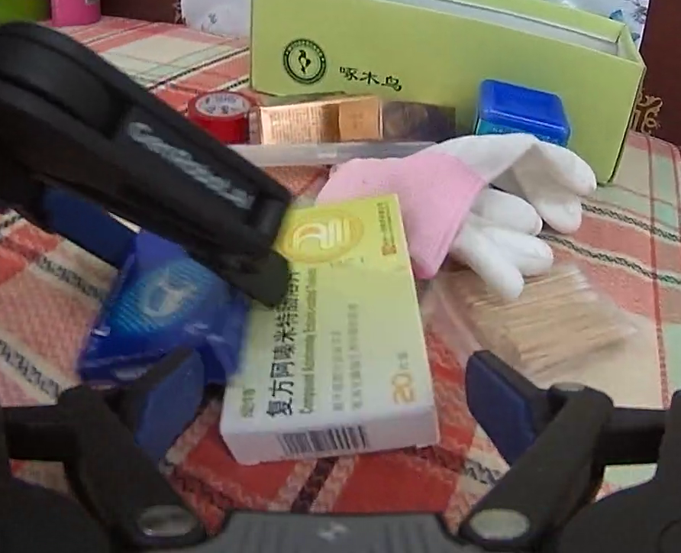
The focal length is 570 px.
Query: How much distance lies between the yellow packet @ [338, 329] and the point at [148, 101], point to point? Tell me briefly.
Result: Just about 0.100 meters.
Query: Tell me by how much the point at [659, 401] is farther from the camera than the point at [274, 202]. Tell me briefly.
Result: 0.076 meters.
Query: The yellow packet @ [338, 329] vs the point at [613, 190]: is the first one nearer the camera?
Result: Yes
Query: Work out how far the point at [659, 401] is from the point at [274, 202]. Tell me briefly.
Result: My estimate is 0.184 meters.
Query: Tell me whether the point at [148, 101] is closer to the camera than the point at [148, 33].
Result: Yes
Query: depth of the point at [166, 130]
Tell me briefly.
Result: It's roughly 0.114 meters from the lens.
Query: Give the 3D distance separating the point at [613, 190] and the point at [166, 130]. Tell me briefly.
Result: About 0.325 meters, straight-line.
